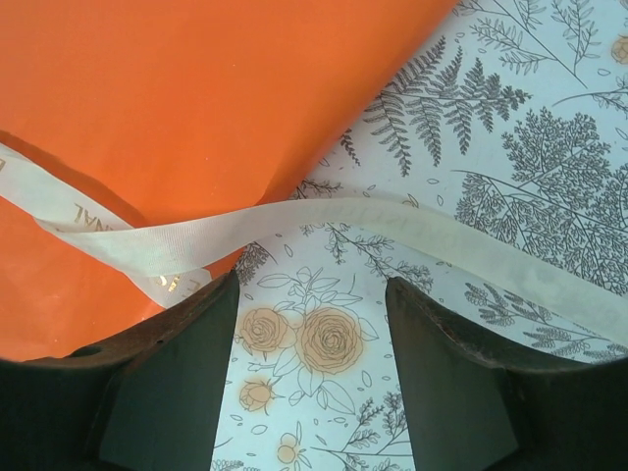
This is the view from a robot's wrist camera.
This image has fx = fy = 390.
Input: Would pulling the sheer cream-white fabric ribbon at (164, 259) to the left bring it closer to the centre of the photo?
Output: no
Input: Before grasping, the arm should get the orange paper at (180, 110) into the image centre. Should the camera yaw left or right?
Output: left
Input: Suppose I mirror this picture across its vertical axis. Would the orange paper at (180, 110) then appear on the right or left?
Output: right
